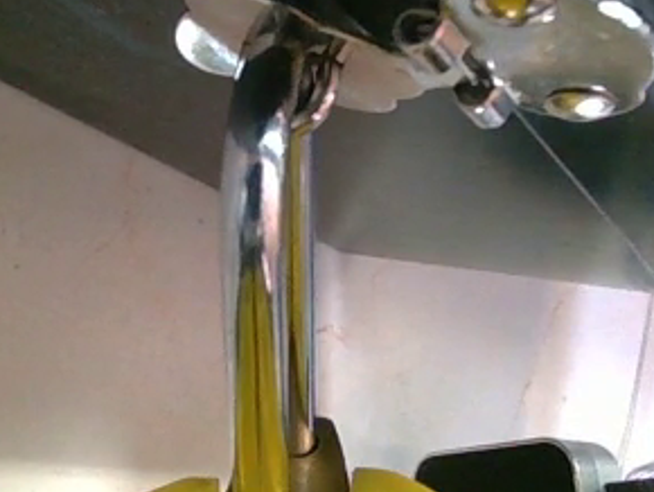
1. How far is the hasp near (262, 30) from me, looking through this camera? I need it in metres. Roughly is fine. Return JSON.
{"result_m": 0.07}
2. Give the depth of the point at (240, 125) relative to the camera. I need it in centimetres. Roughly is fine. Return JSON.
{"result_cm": 7}
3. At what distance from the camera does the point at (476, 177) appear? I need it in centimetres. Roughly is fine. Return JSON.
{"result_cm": 12}
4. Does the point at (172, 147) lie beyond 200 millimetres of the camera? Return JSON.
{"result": false}
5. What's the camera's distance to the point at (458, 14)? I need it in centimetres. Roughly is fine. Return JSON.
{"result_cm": 6}
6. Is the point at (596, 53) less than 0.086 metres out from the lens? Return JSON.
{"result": true}
